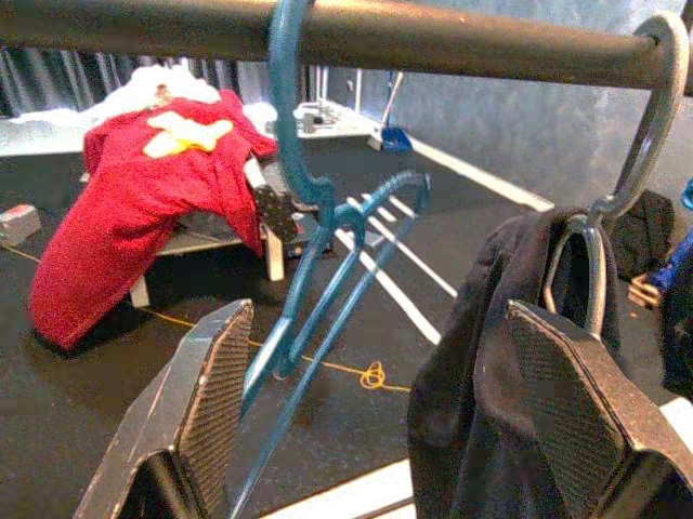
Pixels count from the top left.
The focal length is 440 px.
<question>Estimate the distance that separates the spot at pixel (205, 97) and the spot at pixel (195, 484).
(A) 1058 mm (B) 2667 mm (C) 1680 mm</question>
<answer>C</answer>
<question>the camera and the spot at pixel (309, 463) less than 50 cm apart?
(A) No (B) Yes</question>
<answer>A</answer>
